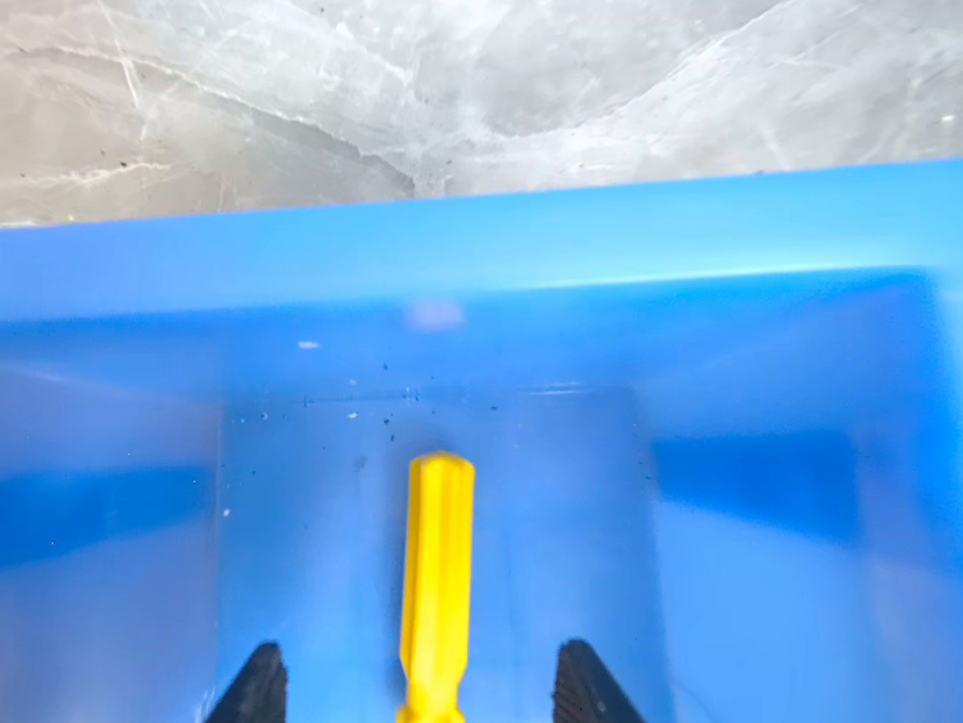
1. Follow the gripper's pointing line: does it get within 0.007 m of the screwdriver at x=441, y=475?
No.
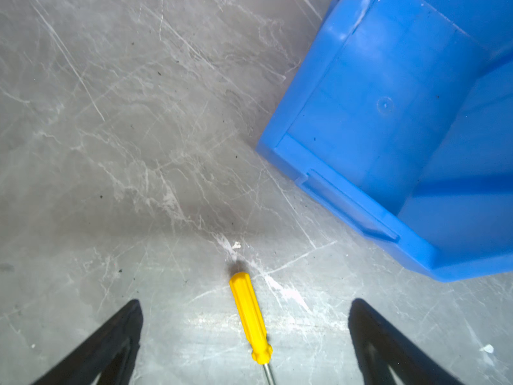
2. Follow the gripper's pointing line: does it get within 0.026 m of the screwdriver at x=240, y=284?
No.
